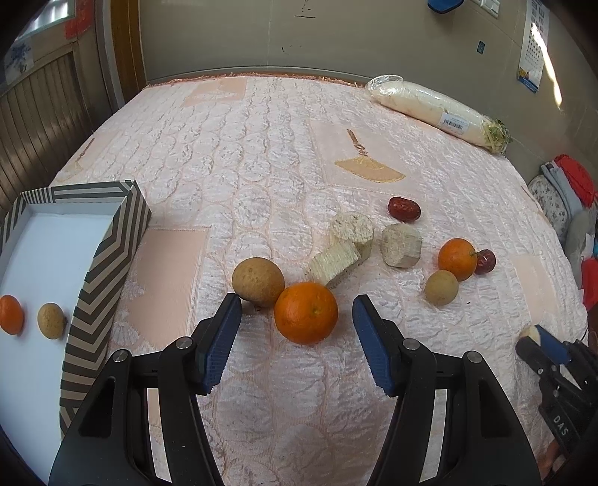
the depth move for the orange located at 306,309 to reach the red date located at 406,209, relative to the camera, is farther
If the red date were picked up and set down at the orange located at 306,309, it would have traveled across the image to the left.
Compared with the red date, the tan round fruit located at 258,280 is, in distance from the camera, closer.
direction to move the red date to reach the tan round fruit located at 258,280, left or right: left
